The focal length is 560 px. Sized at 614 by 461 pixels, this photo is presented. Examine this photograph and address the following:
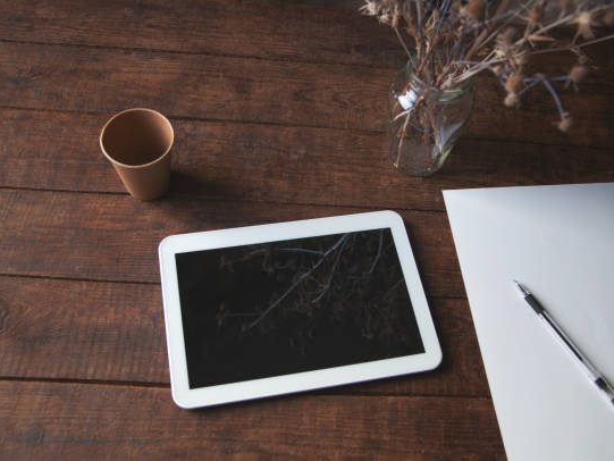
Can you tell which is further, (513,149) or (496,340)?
(513,149)

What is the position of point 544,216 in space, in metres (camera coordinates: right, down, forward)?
(0.36, -0.02, 0.84)

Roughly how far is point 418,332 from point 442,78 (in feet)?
1.08

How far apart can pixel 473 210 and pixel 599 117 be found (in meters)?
0.31

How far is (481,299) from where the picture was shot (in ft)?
2.52

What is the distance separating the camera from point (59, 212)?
80 centimetres

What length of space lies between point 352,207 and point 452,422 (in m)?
0.33

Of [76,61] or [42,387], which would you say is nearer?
[42,387]

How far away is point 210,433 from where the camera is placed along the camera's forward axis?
68 centimetres

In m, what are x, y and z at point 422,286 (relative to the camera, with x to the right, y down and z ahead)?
(0.16, 0.08, 0.77)

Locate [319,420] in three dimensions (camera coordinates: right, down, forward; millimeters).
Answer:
(15, 234, 687)

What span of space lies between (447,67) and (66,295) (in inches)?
22.5

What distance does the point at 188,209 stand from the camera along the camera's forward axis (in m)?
0.81

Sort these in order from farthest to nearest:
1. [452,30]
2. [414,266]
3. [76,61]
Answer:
[76,61] > [414,266] > [452,30]

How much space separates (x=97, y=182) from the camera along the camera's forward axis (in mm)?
825

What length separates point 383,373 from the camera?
2.32ft

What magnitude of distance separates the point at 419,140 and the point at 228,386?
0.45 metres

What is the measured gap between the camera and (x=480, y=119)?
92cm

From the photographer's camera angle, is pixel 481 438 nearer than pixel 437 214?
Yes

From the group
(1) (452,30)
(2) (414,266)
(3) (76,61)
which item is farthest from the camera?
(3) (76,61)

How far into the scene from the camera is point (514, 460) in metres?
0.68

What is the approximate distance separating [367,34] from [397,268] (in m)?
0.45

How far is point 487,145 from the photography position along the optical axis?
899 millimetres
